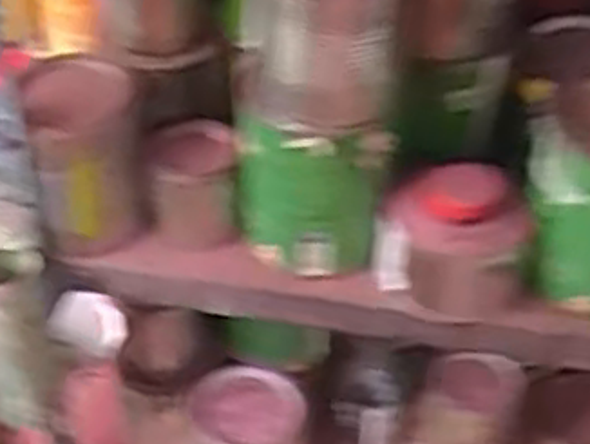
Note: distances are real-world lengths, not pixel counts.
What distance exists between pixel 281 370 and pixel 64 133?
0.321 m

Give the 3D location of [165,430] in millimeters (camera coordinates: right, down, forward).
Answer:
(-115, 185, 1011)

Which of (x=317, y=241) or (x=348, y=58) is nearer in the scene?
(x=348, y=58)

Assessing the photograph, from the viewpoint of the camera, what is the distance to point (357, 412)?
1.019 m

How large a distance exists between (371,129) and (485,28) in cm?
11.8

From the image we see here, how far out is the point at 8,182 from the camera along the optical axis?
80.2cm

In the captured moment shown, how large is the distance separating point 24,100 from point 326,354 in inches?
14.73

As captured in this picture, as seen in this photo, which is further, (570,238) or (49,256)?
(49,256)

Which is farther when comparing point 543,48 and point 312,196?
point 543,48

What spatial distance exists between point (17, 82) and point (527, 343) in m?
0.394

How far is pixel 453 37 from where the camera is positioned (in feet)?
2.663

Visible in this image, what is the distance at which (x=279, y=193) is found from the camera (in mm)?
791

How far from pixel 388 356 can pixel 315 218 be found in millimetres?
254

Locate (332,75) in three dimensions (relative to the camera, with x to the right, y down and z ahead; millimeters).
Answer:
(23, -91, 729)

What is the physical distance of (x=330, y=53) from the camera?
2.373 ft

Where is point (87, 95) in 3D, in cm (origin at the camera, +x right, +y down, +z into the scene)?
(-14.6, -8.9, 80.8)

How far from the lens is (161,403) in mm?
998

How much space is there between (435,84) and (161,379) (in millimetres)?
378

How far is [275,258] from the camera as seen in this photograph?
82.5 centimetres

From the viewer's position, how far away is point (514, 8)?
77.8 centimetres

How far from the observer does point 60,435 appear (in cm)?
97.9
